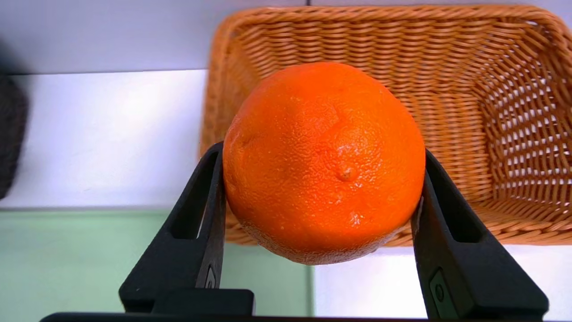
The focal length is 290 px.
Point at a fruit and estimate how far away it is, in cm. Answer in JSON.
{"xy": [324, 148], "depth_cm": 7.8}
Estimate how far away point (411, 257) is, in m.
0.271
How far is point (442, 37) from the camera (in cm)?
25.9
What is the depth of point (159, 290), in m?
0.065
